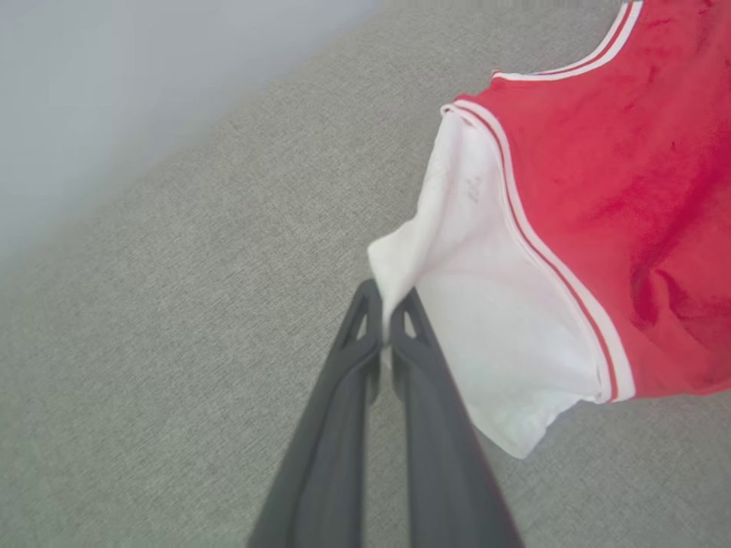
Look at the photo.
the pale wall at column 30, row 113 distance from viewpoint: 362 mm
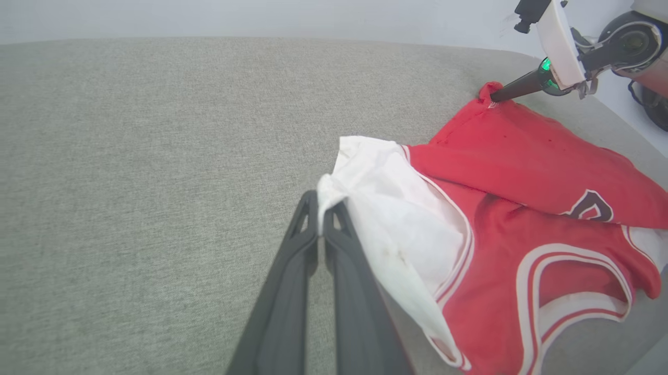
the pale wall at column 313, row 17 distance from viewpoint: 535 mm
